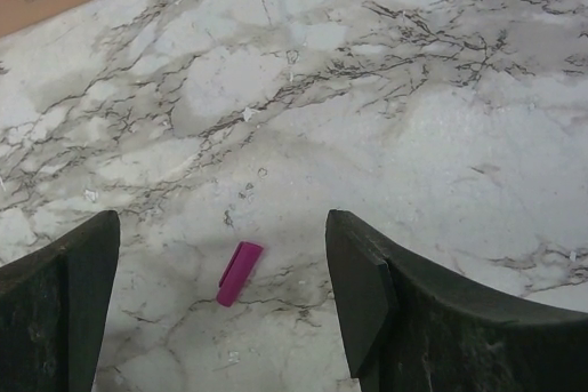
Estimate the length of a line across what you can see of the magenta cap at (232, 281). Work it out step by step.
Actual size ≈ 4.1 cm
Opposite edges: (220, 303), (253, 244)
Apparent size = √((253 − 220)² + (303 − 244)²) = 68 px
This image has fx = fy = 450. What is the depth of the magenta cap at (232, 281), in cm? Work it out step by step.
Distance = focal length × actual size / apparent size = 450 × 4.1 / 68 = 27.1 cm
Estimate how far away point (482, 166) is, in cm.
24.1
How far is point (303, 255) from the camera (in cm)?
26.5
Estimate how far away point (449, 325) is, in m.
0.065
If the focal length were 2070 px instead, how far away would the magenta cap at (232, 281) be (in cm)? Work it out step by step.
Distance = focal length × actual size / apparent size = 2070 × 4.1 / 68 = 124.8 cm
